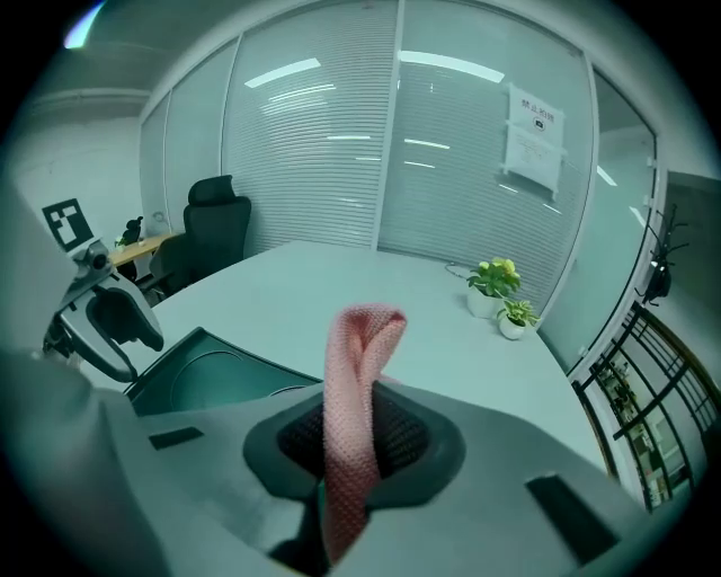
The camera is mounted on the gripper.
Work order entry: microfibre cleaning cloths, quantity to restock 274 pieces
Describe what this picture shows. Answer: A fisheye view of an office shows a gripper holding a pink cloth over a white table, with potted plants, a green tray, another gripper on the left and a glass partition behind.
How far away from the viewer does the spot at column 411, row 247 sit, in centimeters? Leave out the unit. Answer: 77.3
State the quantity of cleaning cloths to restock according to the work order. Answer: The work order lists 274 pieces to restock.
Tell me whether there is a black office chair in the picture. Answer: Yes, there is a black office chair by the glass partition.
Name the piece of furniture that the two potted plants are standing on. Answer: On the white table
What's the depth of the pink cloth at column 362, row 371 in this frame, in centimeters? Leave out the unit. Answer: 8.9
